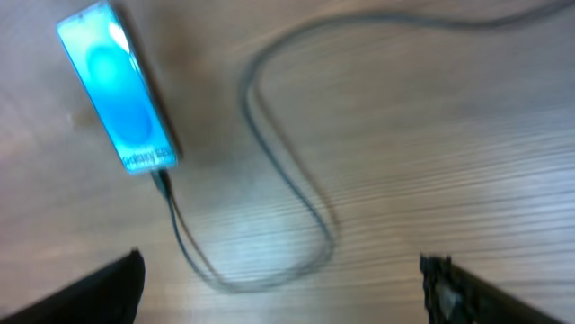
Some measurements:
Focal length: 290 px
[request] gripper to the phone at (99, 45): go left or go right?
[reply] Left.
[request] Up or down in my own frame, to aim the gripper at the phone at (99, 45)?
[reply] Up.
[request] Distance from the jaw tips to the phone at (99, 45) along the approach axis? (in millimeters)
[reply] 193 millimeters.
